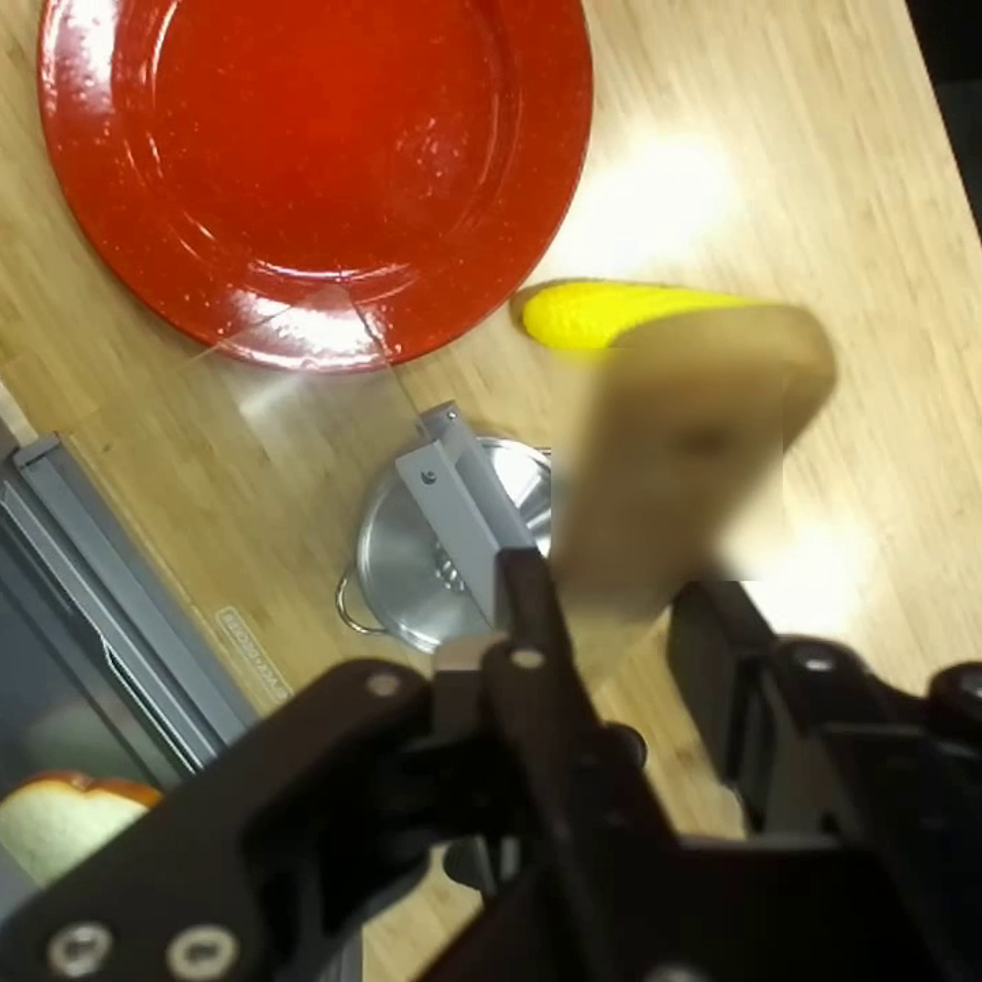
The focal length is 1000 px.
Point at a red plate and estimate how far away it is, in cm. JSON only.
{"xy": [314, 145], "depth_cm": 49.4}
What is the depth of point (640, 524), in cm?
14.4
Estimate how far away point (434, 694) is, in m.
0.123
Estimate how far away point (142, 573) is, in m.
0.480
